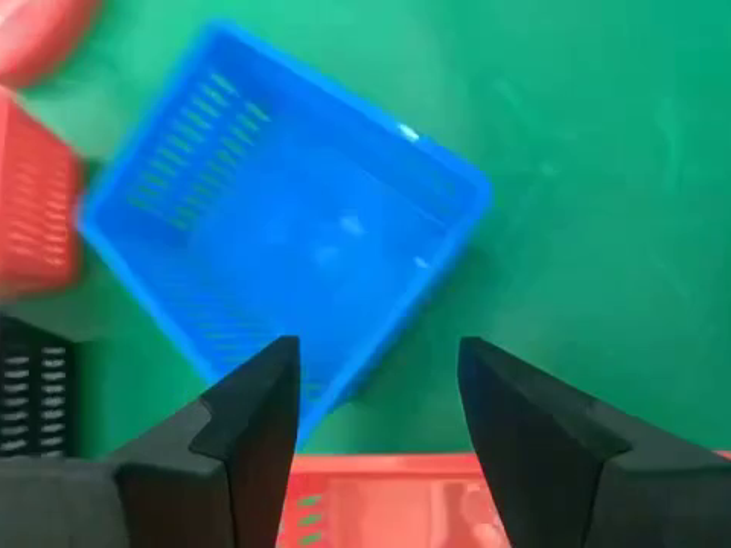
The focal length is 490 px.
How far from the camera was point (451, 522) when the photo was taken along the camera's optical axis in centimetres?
18.5

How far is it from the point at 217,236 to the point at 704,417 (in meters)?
0.221

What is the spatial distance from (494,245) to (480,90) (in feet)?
0.233

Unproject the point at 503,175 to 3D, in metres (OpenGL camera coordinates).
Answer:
(0.057, 0.041, -0.208)

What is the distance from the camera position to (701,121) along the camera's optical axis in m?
0.184

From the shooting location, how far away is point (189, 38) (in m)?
0.300

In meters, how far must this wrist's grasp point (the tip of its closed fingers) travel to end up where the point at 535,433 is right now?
0.041

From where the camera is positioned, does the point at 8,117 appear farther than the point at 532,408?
Yes

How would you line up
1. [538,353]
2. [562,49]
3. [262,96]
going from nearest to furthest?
[538,353], [562,49], [262,96]

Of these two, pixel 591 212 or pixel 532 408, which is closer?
pixel 532 408

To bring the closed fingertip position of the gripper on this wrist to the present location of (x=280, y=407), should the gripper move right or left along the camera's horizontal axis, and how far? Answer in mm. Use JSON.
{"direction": "left", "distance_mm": 18}

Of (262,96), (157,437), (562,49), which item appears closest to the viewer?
(157,437)

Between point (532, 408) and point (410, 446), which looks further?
point (410, 446)

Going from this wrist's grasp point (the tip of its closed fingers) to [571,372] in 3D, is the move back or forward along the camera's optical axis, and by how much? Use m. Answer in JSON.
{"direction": "forward", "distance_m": 0.073}

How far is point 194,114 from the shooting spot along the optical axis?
0.225m

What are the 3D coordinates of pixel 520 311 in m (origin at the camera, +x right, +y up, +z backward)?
(0.059, -0.014, -0.194)

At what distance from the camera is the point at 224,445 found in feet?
0.201

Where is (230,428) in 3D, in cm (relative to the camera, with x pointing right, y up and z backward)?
(-1.8, -2.1, -6.6)

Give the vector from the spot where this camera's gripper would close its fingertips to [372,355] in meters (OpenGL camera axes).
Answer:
(-0.002, -0.008, -0.062)

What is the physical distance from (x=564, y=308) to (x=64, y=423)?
0.259 meters

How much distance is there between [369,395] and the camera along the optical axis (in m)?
0.210

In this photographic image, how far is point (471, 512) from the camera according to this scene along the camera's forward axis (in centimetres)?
18.3

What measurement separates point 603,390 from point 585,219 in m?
0.063

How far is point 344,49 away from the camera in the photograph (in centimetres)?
25.2

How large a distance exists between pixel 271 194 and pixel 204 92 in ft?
0.187

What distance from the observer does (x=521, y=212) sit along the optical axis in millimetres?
202

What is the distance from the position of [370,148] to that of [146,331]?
0.525ft
